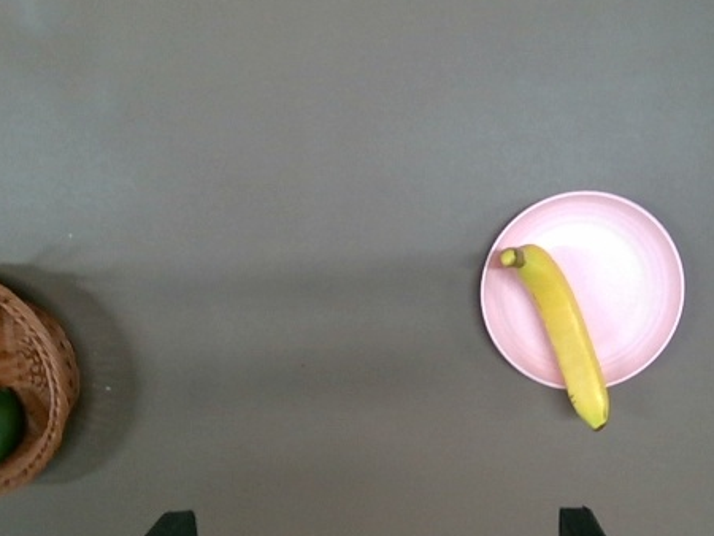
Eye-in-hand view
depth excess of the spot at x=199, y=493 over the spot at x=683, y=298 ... 134 mm.
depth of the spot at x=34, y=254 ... 706 mm.
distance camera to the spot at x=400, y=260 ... 634 mm.
